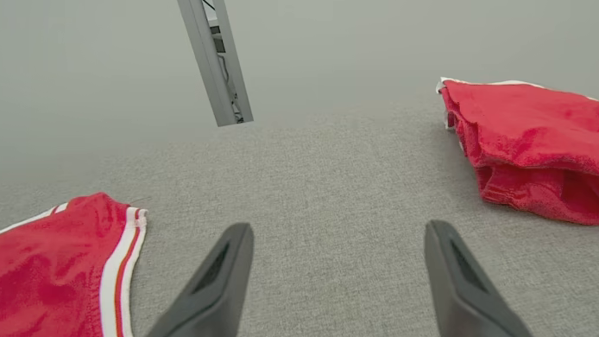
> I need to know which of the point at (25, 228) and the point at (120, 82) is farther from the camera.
point at (120, 82)
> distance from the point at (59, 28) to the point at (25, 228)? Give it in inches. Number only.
19.9
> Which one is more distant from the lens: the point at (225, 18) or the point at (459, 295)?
point at (225, 18)
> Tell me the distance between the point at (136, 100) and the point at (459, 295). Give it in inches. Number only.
29.2
